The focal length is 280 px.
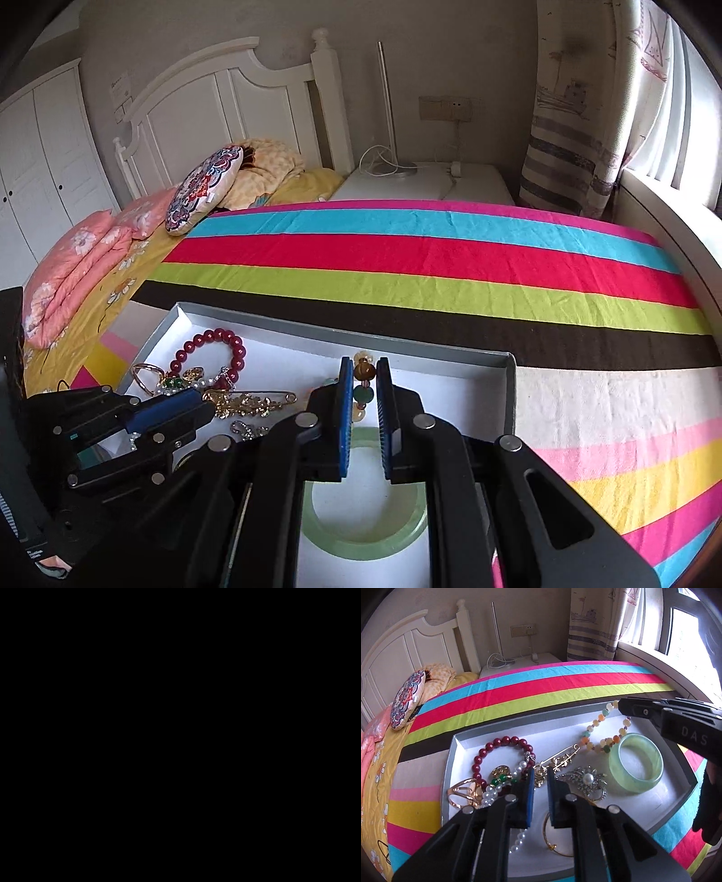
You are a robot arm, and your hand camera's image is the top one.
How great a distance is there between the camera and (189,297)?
0.292 meters

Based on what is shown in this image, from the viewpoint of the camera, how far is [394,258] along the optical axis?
28.4 centimetres

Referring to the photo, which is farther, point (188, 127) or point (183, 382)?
point (188, 127)

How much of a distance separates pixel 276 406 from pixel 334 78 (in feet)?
3.260

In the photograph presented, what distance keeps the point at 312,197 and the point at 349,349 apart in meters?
0.742

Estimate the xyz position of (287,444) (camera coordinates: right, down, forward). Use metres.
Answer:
(-0.020, 0.039, 0.066)

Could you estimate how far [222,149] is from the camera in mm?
795

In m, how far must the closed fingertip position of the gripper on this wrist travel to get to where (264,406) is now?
0.091

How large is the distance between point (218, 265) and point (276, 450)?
328 mm

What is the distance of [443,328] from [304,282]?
0.470 feet

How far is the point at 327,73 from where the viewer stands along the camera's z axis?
71.8 cm

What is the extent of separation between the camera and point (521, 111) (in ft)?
2.225

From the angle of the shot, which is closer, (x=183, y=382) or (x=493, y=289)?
(x=183, y=382)

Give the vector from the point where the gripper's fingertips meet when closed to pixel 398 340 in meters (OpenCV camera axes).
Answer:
(0.022, -0.010, 0.044)

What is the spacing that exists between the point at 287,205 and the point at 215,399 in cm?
33.3

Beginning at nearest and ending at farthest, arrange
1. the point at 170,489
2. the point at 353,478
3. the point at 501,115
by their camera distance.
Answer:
the point at 170,489 < the point at 353,478 < the point at 501,115

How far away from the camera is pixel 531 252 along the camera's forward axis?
262 mm

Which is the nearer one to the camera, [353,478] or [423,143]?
[353,478]

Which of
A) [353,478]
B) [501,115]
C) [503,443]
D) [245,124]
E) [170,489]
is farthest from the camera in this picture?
[245,124]

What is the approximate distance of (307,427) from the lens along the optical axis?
0.075 m

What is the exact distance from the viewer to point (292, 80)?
29.77 inches

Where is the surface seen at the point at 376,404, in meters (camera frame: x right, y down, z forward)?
(0.009, 0.069, 0.173)

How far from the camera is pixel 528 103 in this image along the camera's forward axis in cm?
64.4

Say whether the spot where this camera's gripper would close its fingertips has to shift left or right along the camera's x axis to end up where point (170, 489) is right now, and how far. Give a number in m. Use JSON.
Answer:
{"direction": "left", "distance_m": 0.049}

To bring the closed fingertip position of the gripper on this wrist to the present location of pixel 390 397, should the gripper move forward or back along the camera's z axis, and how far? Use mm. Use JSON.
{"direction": "back", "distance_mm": 37}

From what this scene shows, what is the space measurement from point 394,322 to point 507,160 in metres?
0.939

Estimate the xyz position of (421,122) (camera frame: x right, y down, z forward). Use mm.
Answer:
(206, -617, 821)
